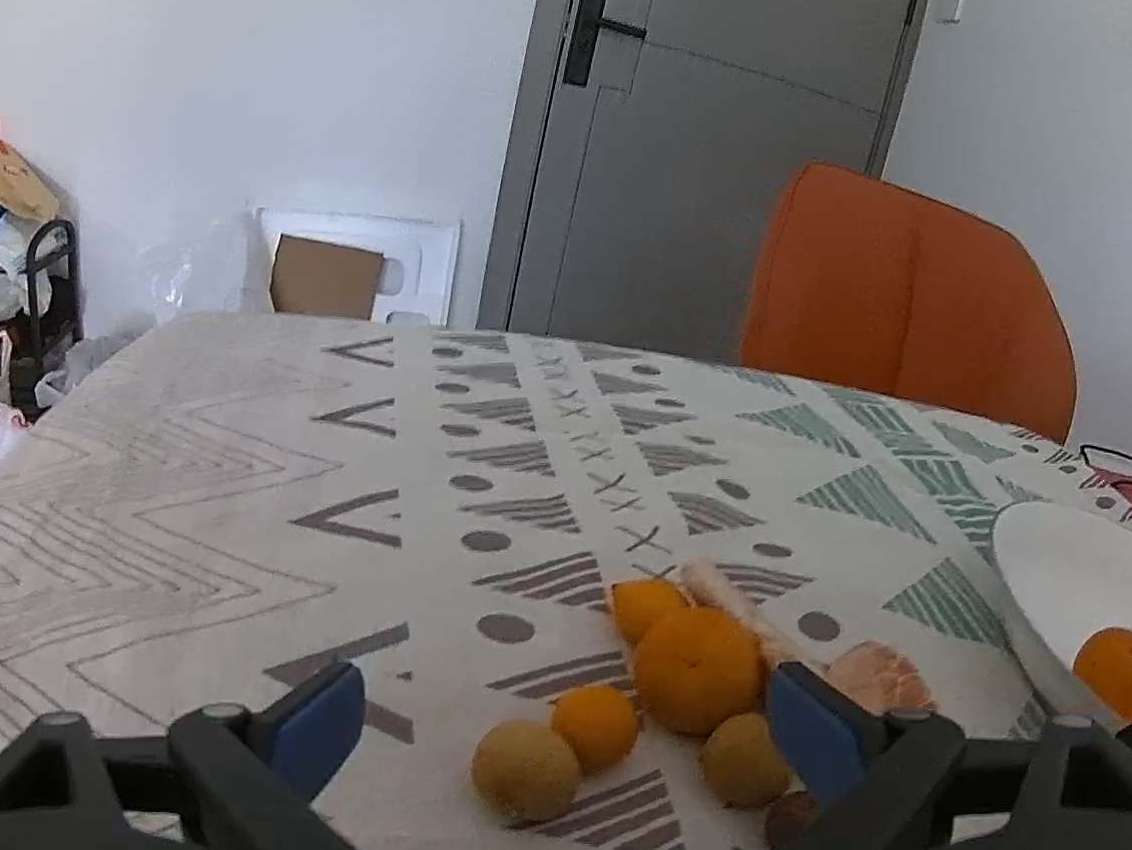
The width of the yellow-green fruit at pixel <525, 770> is 2.7 cm.
From the viewpoint of this photo, the white plate at pixel <1076, 575> is 32.4 cm away.
